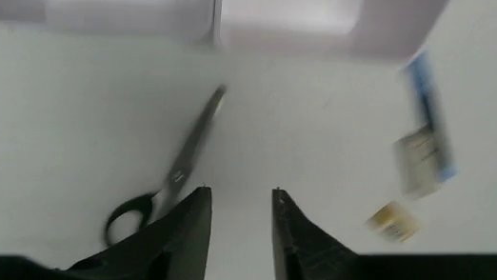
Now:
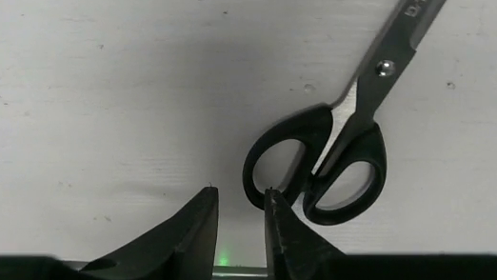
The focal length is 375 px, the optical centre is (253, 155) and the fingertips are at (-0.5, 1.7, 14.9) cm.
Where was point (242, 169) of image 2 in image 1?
[100, 231]
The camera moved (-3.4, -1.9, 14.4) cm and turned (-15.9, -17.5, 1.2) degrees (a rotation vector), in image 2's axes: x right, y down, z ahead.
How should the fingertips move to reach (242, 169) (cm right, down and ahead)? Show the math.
In image 1: (100, 231)
Lens distortion: too large to triangulate
Depth ≈ 17.9 cm
Right of the camera = (x - centre x) * depth / focal length = (242 - 253) * 17.9 / 375 = -0.5 cm
Down from the camera = (y - centre y) * depth / focal length = (169 - 155) * 17.9 / 375 = 0.7 cm
From the fingertips = (right, down, depth) - fingertips = (-0.5, 0.7, 17.9) - (-0.5, 1.7, 14.9) = (0.0, -1.0, 3.0) cm
Between the fingers? no
